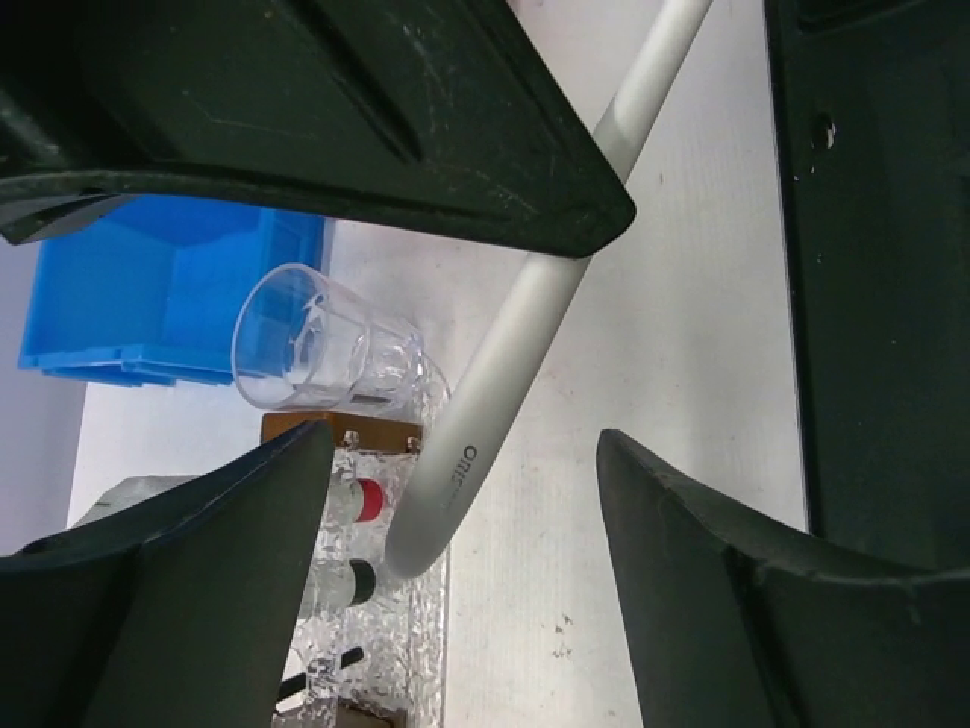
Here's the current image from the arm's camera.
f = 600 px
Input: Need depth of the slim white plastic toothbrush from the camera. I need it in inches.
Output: Looks like 4.7 in.
